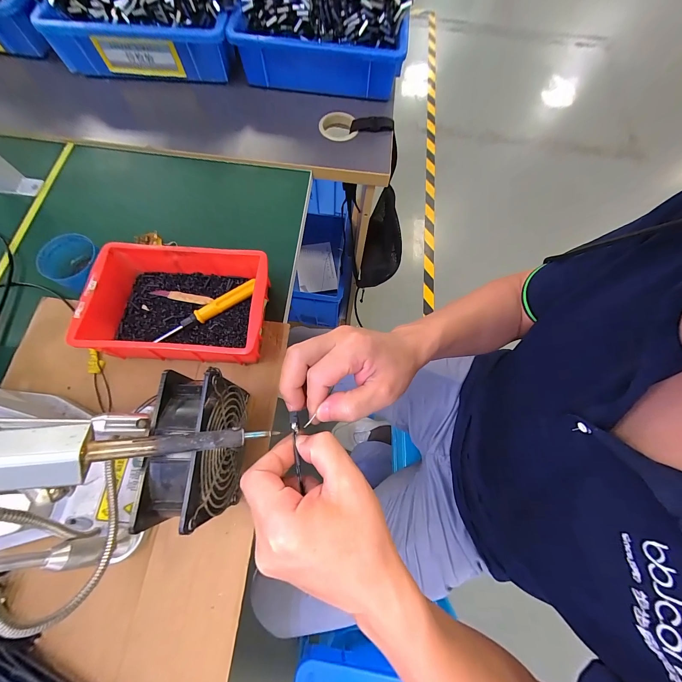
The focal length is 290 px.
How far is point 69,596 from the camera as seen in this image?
295mm

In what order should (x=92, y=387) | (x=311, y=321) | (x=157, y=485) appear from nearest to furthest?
1. (x=157, y=485)
2. (x=92, y=387)
3. (x=311, y=321)

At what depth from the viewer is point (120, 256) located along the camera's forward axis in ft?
1.158

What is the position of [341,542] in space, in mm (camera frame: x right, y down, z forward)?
(0, 127, 181)

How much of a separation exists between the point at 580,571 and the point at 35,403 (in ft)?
1.767

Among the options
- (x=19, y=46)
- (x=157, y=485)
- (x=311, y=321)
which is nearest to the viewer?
(x=157, y=485)

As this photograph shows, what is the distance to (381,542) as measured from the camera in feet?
0.617

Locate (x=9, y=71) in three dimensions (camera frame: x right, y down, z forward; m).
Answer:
(-0.619, -0.503, 0.538)

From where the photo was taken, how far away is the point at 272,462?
0.700 ft

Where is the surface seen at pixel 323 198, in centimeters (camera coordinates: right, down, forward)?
(-6.8, -55.7, 112.4)

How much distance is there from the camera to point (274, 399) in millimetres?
366

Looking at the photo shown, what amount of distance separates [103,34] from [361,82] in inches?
17.11

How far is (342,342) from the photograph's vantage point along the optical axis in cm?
24.4

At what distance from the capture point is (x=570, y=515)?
243mm

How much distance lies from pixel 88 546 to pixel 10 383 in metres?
0.239

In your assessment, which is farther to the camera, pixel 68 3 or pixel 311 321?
pixel 311 321

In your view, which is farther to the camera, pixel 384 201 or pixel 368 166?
pixel 384 201

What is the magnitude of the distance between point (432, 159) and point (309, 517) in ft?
5.940

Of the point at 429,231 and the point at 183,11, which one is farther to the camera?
the point at 429,231

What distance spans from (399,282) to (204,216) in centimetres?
89.7

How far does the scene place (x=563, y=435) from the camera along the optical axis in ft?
0.825

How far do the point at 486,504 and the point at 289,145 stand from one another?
65.7 centimetres

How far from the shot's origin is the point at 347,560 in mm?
181
